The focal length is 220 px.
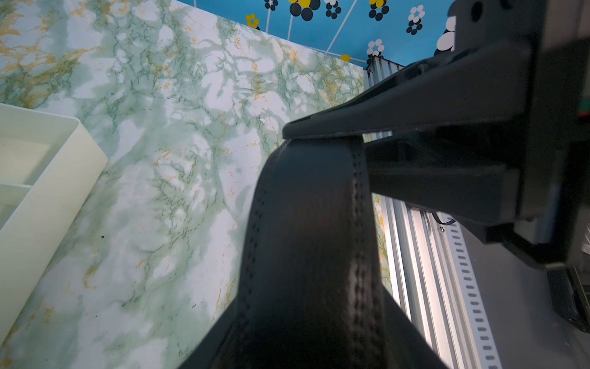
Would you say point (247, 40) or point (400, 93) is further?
point (247, 40)

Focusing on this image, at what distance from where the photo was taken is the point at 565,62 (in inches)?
2.22

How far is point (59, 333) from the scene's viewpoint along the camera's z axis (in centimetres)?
22.4

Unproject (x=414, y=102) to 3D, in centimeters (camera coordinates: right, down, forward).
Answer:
(4.1, -2.6, 7.1)

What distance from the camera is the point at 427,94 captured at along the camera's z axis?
2.72 inches

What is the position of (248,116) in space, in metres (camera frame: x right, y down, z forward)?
(-0.080, -0.112, 0.385)

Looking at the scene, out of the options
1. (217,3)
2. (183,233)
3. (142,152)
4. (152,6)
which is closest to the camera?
(183,233)

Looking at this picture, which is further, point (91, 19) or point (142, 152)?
point (91, 19)

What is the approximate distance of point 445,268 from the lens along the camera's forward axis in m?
0.37

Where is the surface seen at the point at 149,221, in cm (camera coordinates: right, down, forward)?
(-17.4, 4.1, 27.9)

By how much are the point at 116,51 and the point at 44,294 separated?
331mm

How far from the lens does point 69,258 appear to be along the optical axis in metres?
0.25

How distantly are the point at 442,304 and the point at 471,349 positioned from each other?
2.41 inches

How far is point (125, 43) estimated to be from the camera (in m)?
0.37

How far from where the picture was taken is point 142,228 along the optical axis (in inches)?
10.79

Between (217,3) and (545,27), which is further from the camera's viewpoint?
(217,3)

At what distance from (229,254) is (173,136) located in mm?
181

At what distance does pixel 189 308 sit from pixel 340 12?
0.62m

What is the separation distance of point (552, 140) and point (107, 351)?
342mm

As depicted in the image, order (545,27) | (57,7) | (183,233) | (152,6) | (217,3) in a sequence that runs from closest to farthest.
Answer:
(545,27) < (183,233) < (57,7) < (152,6) < (217,3)

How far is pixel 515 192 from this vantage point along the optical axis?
7.2cm

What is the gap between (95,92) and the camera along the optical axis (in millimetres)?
325

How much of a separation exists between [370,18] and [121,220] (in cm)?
62.0
